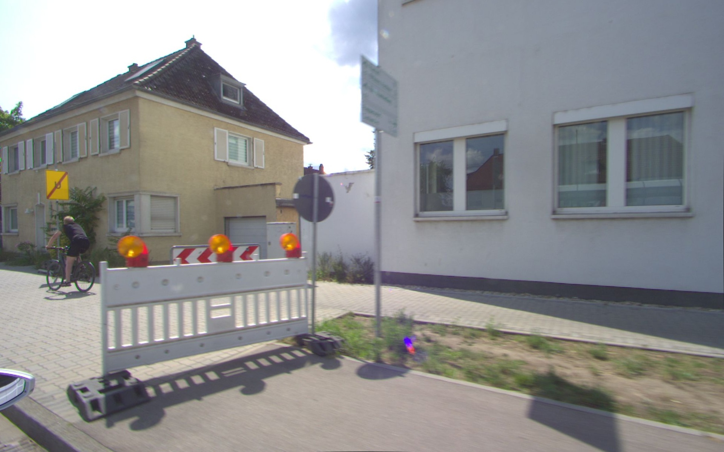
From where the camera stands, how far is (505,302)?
6.59m

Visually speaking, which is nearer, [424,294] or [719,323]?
[719,323]

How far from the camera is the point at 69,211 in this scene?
46.3ft

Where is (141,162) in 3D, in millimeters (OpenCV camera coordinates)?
(-7733, -2377, 12990)

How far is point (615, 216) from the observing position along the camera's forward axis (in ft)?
20.7

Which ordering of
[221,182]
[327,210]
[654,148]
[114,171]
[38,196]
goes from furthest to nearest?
[38,196]
[221,182]
[114,171]
[654,148]
[327,210]

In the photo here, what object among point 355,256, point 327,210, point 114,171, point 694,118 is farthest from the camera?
point 114,171

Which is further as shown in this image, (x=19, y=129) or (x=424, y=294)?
(x=19, y=129)

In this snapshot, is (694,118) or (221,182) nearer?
(694,118)

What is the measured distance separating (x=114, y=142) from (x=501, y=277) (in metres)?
15.0

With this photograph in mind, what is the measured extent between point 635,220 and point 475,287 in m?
2.94

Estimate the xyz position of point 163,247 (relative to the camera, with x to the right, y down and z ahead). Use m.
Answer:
(-7.31, 0.51, 13.62)

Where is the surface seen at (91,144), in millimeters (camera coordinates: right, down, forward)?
(-10772, -3369, 14703)

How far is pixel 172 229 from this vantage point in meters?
14.1

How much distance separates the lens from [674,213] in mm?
6050

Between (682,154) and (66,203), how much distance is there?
18.3 meters

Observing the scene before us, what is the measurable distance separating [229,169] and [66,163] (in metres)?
6.83

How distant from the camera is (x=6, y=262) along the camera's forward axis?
49.3ft

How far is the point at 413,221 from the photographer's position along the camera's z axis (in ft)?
27.1

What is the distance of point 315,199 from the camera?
15.3 feet

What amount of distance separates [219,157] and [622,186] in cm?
1420

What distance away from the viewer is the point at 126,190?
43.9 ft

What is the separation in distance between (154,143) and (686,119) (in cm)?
1479
